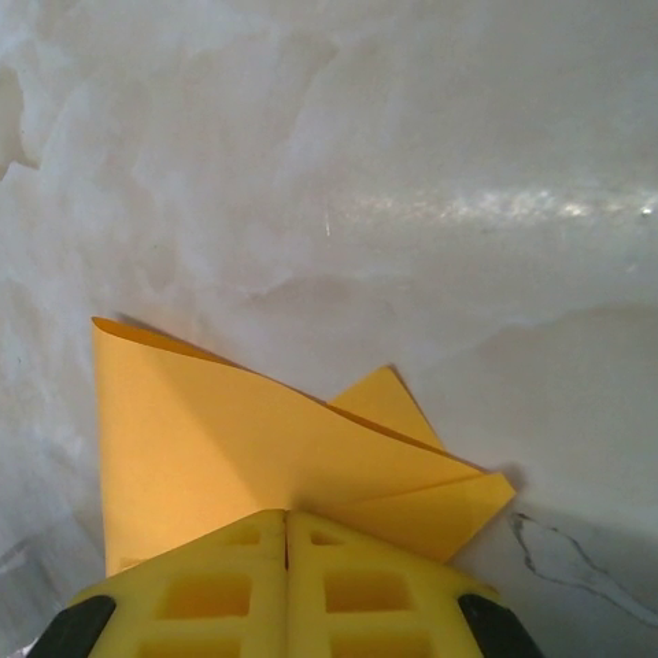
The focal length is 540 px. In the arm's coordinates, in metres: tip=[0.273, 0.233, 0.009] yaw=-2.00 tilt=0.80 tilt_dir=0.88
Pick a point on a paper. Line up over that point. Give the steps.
Paper: at (214, 439)
Where the gripper would land: (293, 533)
Offset right in the image ≈ -0.017 m
Offset up in the image ≈ 0.013 m
Image right, in the arm's axes = (cos(yaw), sin(yaw)) = (cos(-2.00), sin(-2.00)) = (-0.416, -0.909)
Image up, in the arm's axes = (-sin(yaw), cos(yaw)) = (0.909, -0.416)
Move = offset right × image right + offset up × image up = -0.017 × (-0.416, -0.909) + 0.013 × (0.909, -0.416) = (0.019, 0.010) m
Goal = tip + move = (0.273, 0.233) + (0.019, 0.010) = (0.292, 0.243) m
Length of the move = √(0.019² + 0.010²) = 0.021 m
Lined up before moving (within 0.02 m)? 0.021 ≥ 0.02, so no
